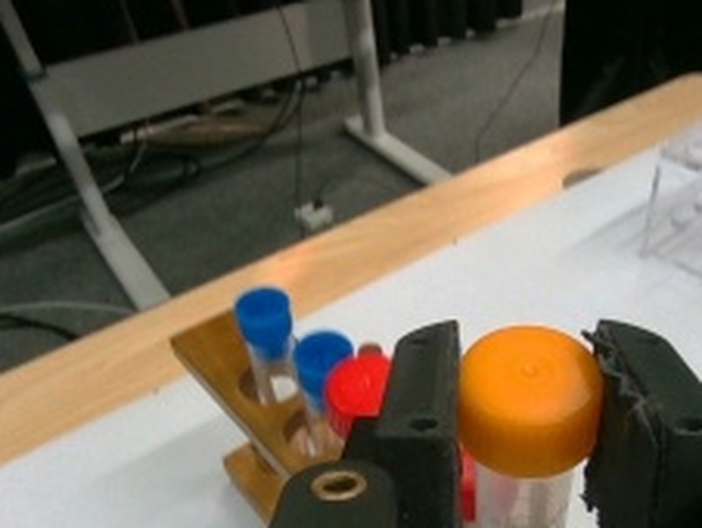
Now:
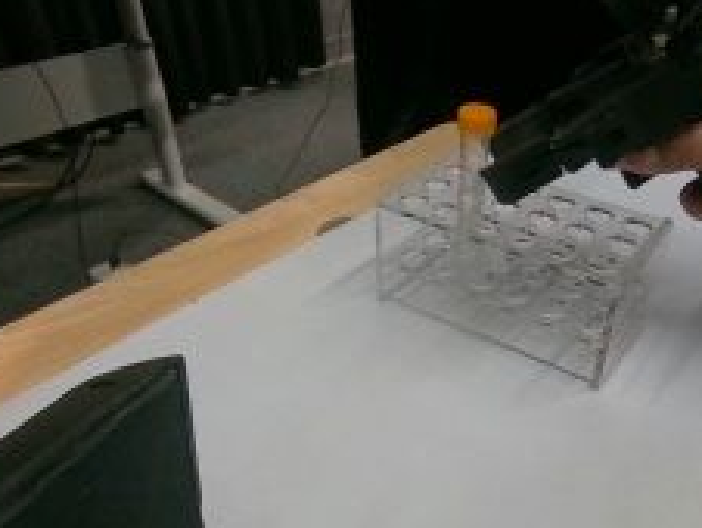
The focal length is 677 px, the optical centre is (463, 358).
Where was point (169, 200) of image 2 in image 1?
[368, 148]
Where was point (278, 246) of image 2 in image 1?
[524, 194]
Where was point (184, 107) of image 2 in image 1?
[386, 57]
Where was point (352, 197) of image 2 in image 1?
[596, 148]
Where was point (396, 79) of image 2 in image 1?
[606, 30]
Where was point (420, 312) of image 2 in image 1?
[685, 271]
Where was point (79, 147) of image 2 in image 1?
[291, 94]
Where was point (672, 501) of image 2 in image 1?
out of view
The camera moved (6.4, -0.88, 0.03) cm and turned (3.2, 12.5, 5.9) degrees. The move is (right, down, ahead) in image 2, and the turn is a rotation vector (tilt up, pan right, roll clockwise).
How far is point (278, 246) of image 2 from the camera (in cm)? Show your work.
In image 1: (524, 194)
Lens distortion: small
With the camera's turn undone = (524, 194) rotated by (-3.2, -12.5, -5.9) degrees = (361, 235)
Disparity in x = 361 - 278 = 83 px
Pixels from centre = 361 - 463 = -102 px
Depth = (focal length · move right - pixels from centre · move ahead) / disparity = (677 · 6.4 - (-102) · 0.03) / 83 = (4332.8 - (-3.06)) / 83 = 4335.86 / 83 = 52.2 cm
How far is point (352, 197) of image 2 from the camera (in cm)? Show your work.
In image 1: (596, 148)
Lens distortion: small
With the camera's turn undone = (596, 148) rotated by (-3.2, -12.5, -5.9) degrees = (426, 187)
Disparity in x = 426 - 352 = 74 px
Pixels from centre = 426 - 463 = -37 px
Depth = (focal length · move right - pixels from centre · move ahead) / disparity = (677 · 6.4 - (-37) · 0.03) / 74 = (4332.8 - (-1.11)) / 74 = 4333.91 / 74 = 58.6 cm
